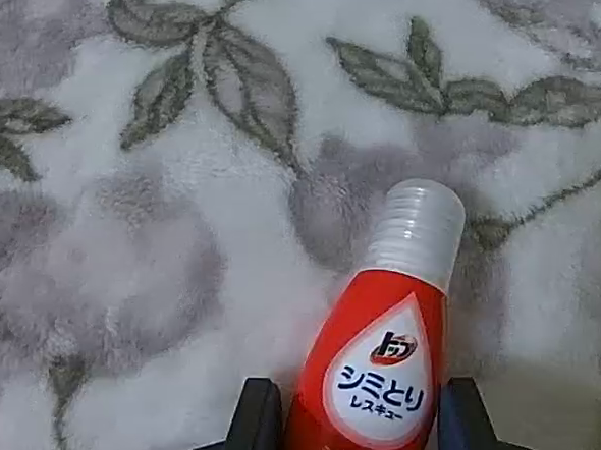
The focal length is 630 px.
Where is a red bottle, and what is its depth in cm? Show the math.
Position in the image: (375, 367)
Edges: (316, 340), (443, 374)
Size in the image = √((443 - 316)² + (374 - 340)²) = 131 px
True size ≈ 2.6 cm
Depth = focal length × true size / size in the image = 630 × 2.6 / 131 = 12.5 cm
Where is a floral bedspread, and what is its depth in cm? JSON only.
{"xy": [7, 22], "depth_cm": 13.9}
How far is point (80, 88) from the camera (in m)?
0.139
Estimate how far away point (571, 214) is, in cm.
15.6
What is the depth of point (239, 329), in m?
0.131
